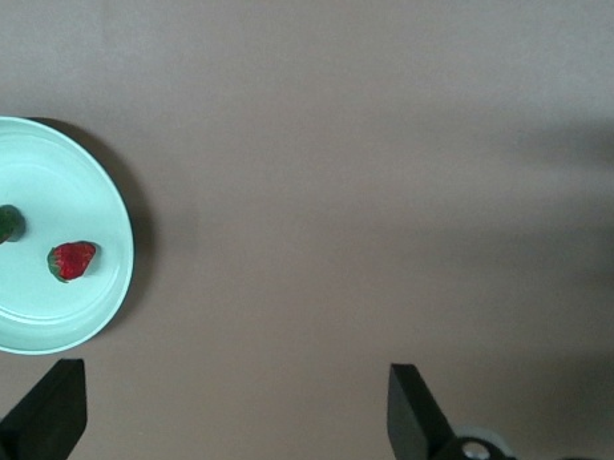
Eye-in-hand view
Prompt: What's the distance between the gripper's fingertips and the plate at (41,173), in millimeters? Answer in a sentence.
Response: The plate at (41,173) lies roughly 315 millimeters from the fingertips.

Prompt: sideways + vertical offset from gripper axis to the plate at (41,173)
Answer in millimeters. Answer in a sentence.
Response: The alignment correction needed for the plate at (41,173) in the tool frame is 174 millimeters to the left and 59 millimeters up.

